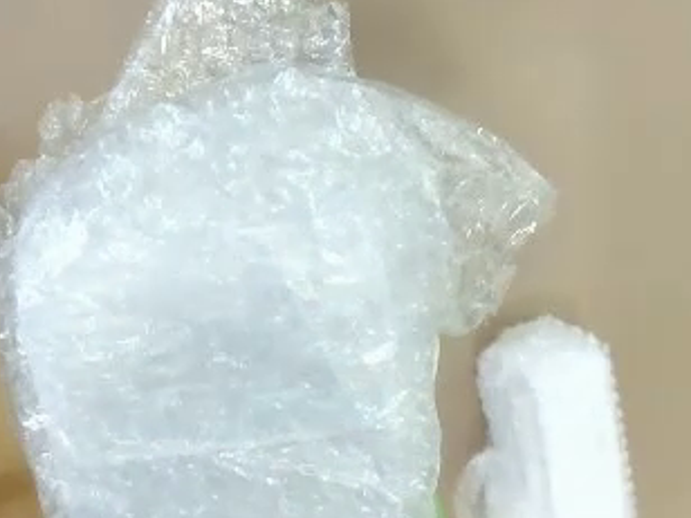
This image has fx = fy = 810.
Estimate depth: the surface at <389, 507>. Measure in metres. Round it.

0.10 metres.

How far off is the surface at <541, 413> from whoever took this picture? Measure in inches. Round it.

17 inches.

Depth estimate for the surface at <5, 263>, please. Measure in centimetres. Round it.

9 centimetres.

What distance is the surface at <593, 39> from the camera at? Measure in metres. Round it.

0.47 metres.

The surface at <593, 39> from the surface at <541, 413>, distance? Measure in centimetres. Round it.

23 centimetres.

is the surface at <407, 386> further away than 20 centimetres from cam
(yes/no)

No.

